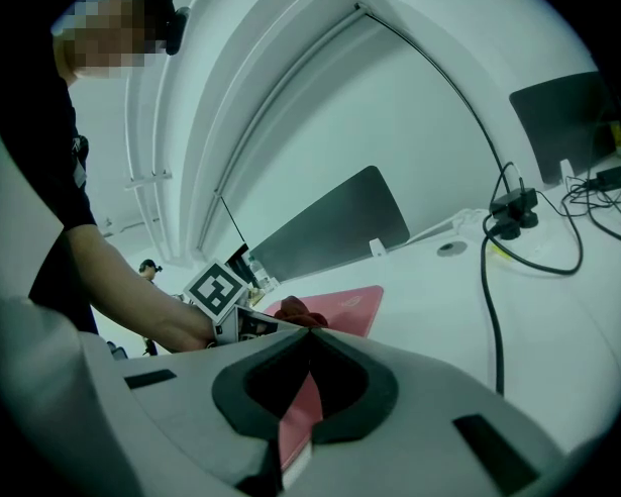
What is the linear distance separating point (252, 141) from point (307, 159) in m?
0.495

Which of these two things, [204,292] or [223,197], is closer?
[204,292]

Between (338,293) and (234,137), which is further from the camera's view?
(234,137)

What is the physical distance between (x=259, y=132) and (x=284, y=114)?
24.0cm

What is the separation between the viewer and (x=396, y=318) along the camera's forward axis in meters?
0.198

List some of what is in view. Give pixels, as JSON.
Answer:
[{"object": "black cable", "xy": [487, 295]}]

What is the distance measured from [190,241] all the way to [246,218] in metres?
1.732

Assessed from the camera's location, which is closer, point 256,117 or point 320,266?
point 320,266

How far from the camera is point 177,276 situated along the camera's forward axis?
2560 mm

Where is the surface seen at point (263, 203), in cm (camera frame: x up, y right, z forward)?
(33.3, -35.1, 107.9)

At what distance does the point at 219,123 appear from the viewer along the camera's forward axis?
746 millimetres

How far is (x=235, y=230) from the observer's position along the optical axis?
1.469m

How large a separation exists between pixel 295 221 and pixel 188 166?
1303 mm

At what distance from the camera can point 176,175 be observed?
3.849 ft

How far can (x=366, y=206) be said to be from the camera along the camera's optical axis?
42.5 centimetres

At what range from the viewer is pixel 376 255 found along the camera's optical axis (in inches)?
17.99

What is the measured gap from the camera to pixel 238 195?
47.81 inches

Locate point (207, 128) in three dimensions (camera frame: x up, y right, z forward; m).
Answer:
(0.896, -0.768, 0.840)
